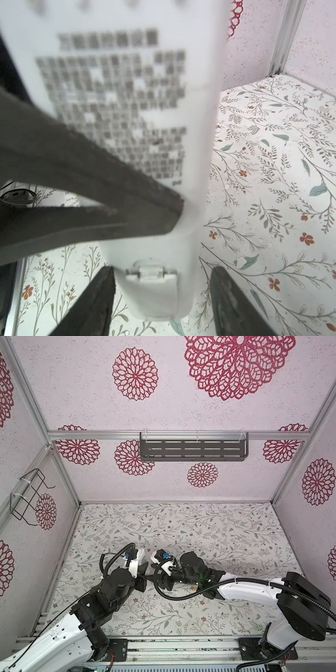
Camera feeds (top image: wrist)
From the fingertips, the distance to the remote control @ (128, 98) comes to 8.2 cm.
